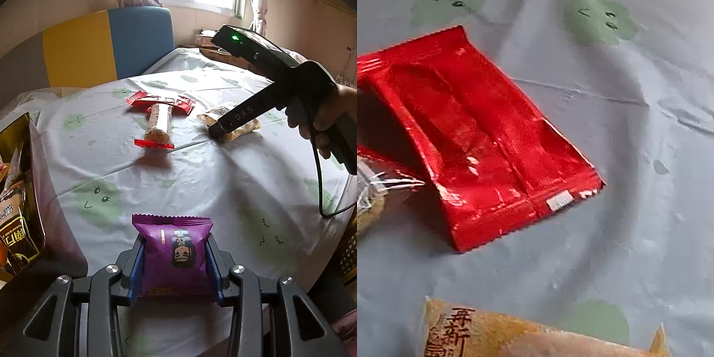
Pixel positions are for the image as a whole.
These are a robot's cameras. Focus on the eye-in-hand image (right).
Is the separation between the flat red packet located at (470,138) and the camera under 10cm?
no

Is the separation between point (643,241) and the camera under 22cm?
yes

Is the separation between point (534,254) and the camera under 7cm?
no

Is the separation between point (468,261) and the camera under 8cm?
no

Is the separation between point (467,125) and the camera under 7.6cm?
no

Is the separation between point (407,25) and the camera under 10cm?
no

